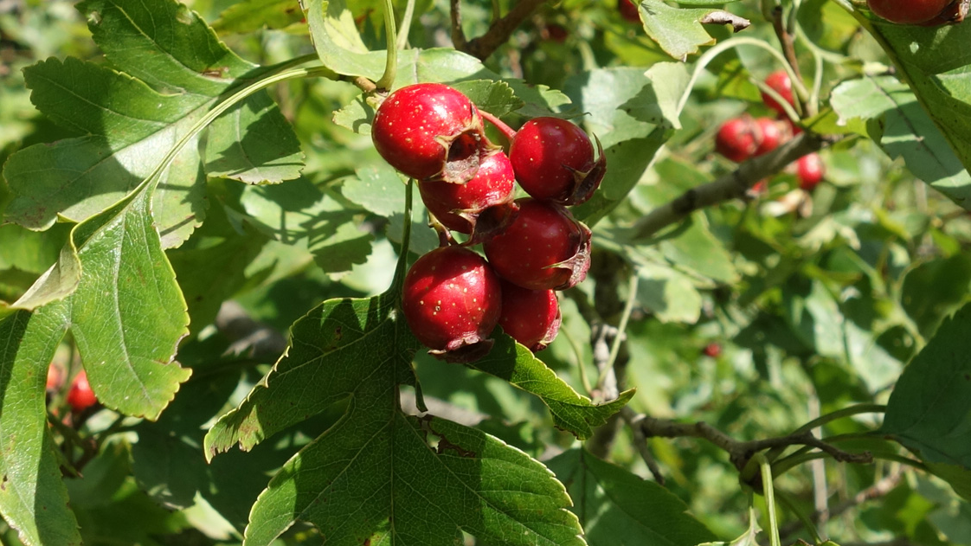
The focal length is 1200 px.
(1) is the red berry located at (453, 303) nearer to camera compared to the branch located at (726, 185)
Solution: Yes
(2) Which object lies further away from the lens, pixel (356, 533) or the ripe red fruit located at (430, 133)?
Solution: Pixel (356, 533)
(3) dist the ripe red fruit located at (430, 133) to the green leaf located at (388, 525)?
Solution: ~0.054 m
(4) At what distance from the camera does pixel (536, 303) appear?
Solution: ~0.152 m
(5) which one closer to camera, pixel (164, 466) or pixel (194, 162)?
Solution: Pixel (194, 162)
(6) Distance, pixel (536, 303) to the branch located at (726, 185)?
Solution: ~0.105 m
